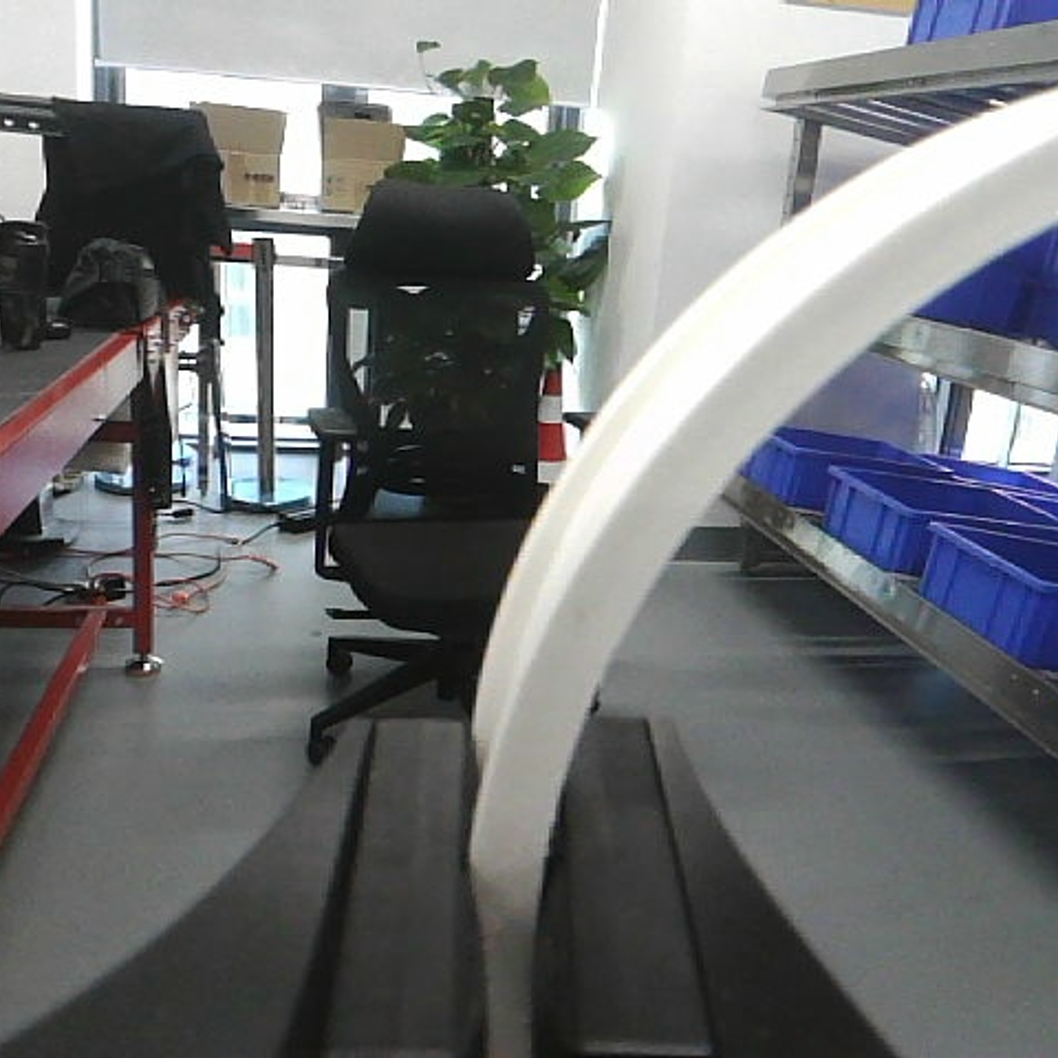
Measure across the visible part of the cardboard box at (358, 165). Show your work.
Physical size ~ 20.8 cm
Opposite edges: (322, 165), (391, 165)
Size in the image = 391 - 322 = 69 px
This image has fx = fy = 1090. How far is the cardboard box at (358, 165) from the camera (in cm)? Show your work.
Distance from the camera = focal length * physical size / size in the image = 1090 * 20.8 / 69 = 328.6 cm
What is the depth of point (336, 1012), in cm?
7.3
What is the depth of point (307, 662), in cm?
250.6
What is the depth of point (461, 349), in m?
2.391
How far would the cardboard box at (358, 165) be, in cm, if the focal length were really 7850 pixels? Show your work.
Distance from the camera = focal length * physical size / size in the image = 7850 * 20.8 / 69 = 2366.4 cm
